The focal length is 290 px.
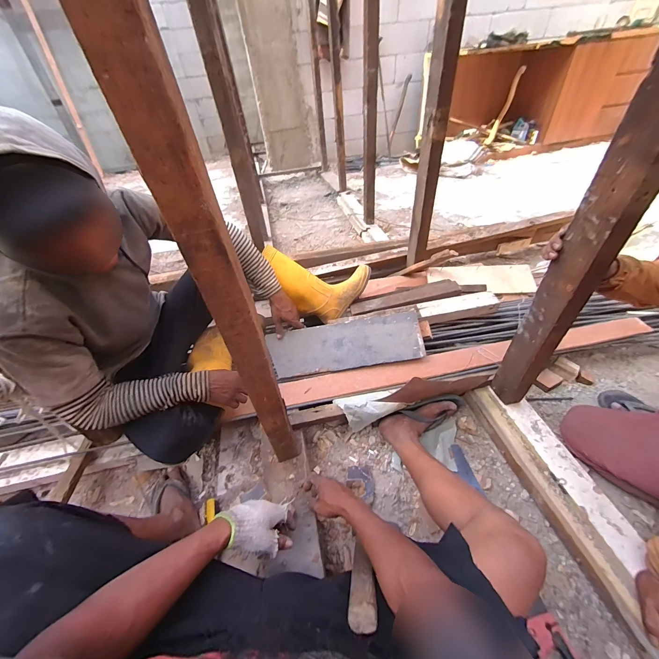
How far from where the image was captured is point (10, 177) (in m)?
0.407

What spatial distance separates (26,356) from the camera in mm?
527

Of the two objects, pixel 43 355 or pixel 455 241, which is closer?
pixel 43 355

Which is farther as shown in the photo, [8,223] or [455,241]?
[455,241]

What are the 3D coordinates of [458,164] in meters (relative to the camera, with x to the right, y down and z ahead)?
(1.031, -1.315, 2.294)

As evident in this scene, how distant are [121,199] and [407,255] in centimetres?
101.1

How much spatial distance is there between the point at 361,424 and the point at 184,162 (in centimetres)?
72.8

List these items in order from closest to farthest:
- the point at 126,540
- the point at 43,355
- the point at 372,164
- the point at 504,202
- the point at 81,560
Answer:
the point at 81,560 < the point at 126,540 < the point at 43,355 < the point at 372,164 < the point at 504,202

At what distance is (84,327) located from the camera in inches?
23.26

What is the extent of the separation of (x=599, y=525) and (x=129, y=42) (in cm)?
103.6

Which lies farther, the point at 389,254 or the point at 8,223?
the point at 389,254

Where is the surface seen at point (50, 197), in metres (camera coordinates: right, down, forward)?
(-0.416, -0.197, 0.429)

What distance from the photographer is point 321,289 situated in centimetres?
97.5

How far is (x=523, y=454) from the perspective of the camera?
28.60 inches

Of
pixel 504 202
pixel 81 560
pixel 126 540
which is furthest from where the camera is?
pixel 504 202

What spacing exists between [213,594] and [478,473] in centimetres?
66.2

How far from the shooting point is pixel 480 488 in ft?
2.438

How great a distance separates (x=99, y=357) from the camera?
676 mm

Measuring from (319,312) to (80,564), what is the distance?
77.7cm

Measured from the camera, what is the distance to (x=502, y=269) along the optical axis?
114.4 cm

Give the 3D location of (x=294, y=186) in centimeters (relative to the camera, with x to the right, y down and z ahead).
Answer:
(-31.1, -127.2, 256.2)

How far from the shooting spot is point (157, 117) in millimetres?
251

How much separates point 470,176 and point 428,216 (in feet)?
5.432
